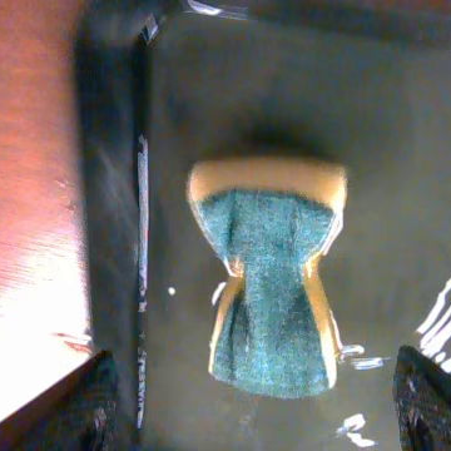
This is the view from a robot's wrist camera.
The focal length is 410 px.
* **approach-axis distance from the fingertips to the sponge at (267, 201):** 6.0cm.
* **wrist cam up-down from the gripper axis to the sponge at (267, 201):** Up: 1.8cm.
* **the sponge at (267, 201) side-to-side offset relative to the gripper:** Right: 0.3cm.
